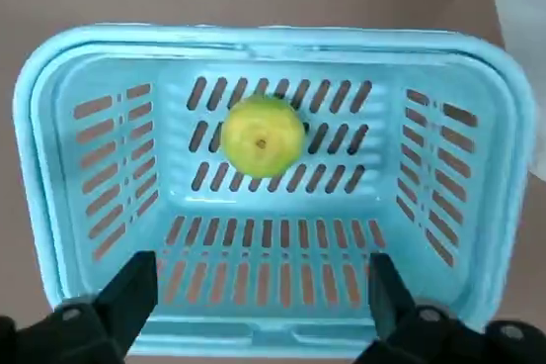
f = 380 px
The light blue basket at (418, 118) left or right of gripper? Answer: right
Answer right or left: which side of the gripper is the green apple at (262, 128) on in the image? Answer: left
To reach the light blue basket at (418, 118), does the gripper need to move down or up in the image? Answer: up
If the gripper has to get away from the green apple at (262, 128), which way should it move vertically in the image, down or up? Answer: down
